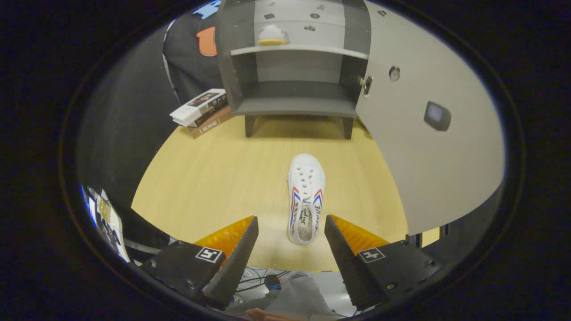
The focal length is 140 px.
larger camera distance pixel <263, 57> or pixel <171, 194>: pixel <263, 57>
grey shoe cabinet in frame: true
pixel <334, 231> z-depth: 0.114 m
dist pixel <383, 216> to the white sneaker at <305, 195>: 0.224 m
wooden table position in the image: <214, 179>
